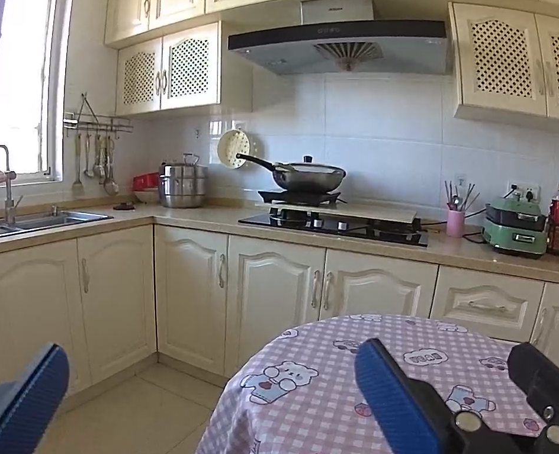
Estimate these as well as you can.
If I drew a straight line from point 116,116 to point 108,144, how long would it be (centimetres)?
19.1
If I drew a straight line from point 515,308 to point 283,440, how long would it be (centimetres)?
102.6
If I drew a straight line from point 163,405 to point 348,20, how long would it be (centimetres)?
181.1
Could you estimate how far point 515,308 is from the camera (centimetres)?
103.2
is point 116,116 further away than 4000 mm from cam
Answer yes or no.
no
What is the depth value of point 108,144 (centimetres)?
195.5
